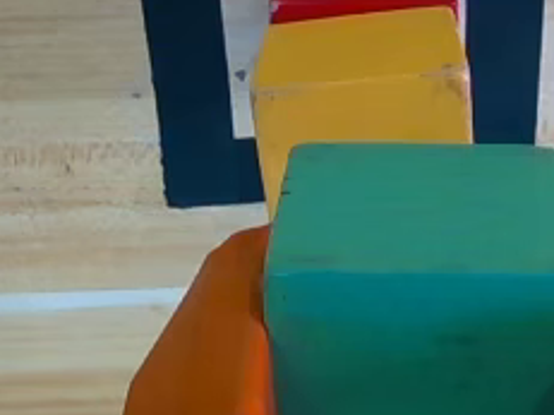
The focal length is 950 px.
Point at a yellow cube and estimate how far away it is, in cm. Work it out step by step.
Location: (372, 75)
Edge pixels: (256, 122), (469, 89)
Apparent size = sqrt((469 - 256)^2 + (122 - 89)^2) = 216 px
Actual size ≈ 3.8 cm
Distance from the camera = focal length * actual size / apparent size = 950 * 3.8 / 216 = 16.7 cm
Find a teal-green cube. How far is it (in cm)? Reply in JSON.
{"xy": [437, 274], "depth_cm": 11.2}
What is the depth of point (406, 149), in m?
0.14
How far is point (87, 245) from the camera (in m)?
0.27
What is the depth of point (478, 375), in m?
0.12
